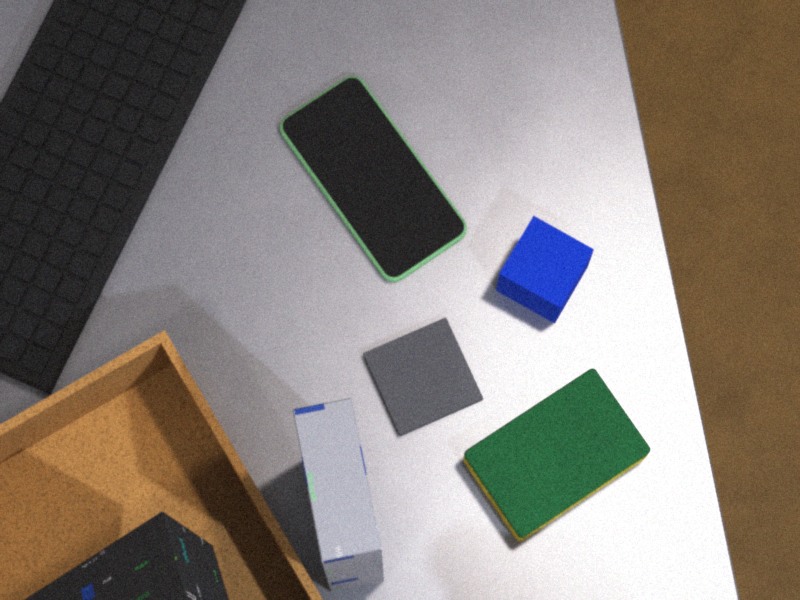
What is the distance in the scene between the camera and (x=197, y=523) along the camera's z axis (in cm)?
145.9

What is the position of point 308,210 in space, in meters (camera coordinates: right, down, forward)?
(-0.068, -0.066, 1.518)

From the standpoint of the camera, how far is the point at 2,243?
1.498m

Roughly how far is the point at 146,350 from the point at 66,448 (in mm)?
111

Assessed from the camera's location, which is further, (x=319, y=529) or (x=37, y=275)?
(x=37, y=275)

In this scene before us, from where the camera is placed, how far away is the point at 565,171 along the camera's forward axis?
1.525 metres

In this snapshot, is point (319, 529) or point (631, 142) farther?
point (631, 142)

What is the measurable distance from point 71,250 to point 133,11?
0.621 feet

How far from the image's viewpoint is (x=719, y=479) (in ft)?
7.151

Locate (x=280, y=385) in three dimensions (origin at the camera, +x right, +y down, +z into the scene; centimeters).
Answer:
(-8.6, 6.2, 148.6)

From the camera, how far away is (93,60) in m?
1.528

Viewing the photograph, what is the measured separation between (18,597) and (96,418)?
137 millimetres

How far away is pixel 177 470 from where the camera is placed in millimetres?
1468

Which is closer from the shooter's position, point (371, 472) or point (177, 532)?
point (177, 532)

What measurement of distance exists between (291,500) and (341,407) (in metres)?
0.193

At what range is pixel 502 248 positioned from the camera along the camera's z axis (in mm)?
1511

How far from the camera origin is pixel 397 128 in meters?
1.526
